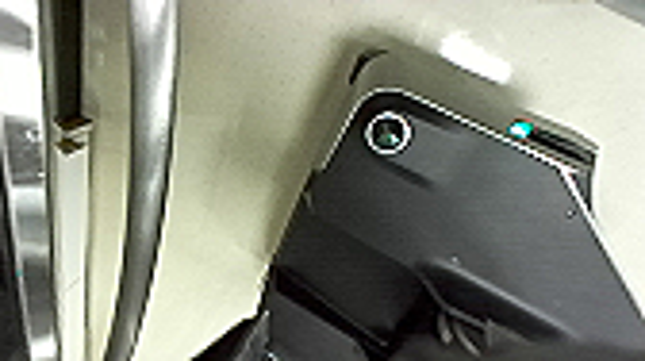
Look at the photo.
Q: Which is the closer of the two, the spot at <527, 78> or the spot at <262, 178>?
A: the spot at <527, 78>
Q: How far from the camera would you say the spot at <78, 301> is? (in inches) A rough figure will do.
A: 46 in
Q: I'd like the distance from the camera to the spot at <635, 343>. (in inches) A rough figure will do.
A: 17 in
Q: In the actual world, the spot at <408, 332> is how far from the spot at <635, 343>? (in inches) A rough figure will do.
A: 11 in
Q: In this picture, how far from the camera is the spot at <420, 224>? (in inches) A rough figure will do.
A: 19 in
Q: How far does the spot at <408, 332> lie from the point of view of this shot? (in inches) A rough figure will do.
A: 22 in
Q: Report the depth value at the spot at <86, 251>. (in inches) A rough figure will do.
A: 45 in
